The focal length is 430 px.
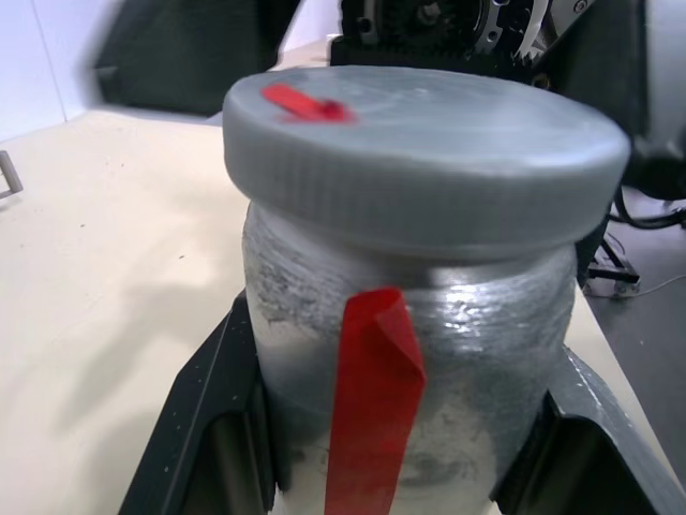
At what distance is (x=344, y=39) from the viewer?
0.397ft

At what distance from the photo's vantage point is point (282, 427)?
2.47 inches

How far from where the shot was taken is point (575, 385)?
6.3 cm

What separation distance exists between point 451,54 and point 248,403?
112mm

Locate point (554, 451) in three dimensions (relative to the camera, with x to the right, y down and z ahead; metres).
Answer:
(0.031, 0.028, 0.062)

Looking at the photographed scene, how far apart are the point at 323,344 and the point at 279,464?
26 millimetres

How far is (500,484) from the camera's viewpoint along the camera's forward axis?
0.211 ft

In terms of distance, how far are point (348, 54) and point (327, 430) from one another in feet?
0.348

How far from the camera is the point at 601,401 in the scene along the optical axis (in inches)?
2.44

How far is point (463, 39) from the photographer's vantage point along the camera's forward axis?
0.121m

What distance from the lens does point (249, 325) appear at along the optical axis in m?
0.071

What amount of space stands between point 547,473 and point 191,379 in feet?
0.180

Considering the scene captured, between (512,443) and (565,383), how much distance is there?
0.012 m

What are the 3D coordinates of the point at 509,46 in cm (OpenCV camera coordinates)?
(4.8, -6.1, 12.1)

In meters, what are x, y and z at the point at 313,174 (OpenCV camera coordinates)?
(-0.004, -0.010, 0.052)

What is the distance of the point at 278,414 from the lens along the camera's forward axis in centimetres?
6.2

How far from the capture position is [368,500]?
0.198 feet
